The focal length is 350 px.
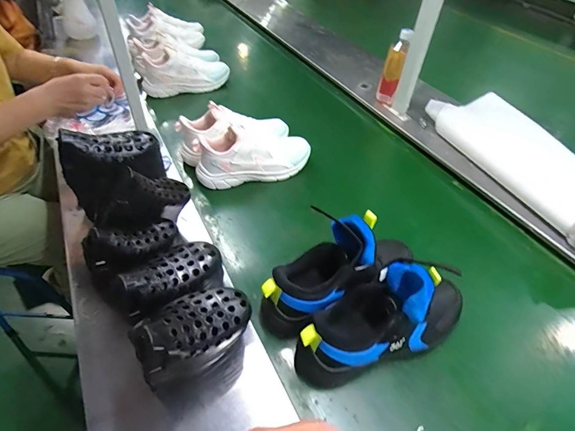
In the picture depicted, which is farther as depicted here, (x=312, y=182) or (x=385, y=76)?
(x=385, y=76)

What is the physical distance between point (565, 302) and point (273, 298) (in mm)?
513

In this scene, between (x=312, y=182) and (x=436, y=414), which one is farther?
(x=312, y=182)

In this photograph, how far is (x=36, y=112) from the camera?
0.699 m

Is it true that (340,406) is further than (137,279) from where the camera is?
Yes

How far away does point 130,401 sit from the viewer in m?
0.427

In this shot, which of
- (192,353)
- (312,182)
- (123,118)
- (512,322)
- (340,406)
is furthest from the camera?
(123,118)

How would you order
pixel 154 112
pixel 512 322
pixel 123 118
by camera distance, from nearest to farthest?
pixel 512 322 < pixel 123 118 < pixel 154 112

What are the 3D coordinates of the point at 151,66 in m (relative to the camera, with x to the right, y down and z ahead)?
(-0.396, -0.433, 0.985)

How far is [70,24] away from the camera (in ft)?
4.499

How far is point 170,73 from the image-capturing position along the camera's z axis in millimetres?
1006

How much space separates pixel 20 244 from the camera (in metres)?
0.826

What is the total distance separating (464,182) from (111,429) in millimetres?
834

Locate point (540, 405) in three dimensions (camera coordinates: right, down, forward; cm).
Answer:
(35.5, 26.7, 50.0)

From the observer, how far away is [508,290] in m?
0.634

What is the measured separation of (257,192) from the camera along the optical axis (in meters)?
0.790

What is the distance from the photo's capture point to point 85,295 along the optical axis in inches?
21.06

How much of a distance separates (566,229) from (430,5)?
0.555 m

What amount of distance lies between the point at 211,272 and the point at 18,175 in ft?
2.380

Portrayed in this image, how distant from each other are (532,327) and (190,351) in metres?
0.550

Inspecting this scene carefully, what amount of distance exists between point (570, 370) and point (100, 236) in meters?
0.709

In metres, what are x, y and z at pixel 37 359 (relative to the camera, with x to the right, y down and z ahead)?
(-0.965, 0.556, 1.292)

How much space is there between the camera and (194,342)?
37.9 cm
